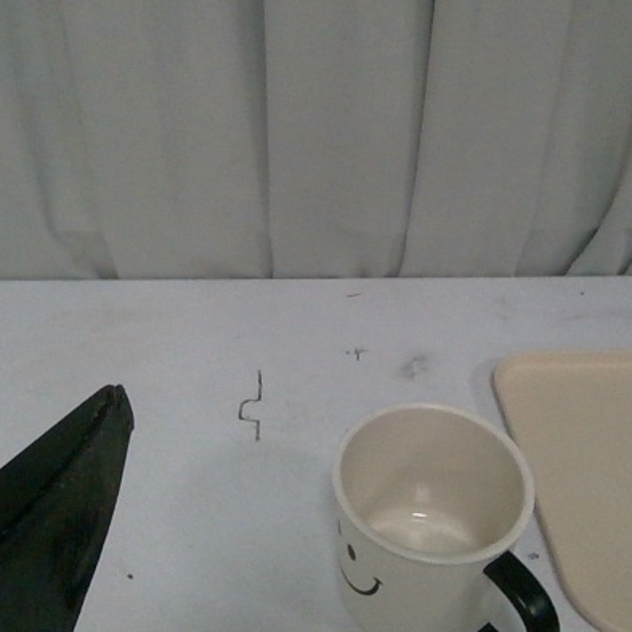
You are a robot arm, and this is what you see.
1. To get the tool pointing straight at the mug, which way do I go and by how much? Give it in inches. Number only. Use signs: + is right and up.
2.3, -9.0
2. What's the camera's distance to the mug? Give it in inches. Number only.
14.6
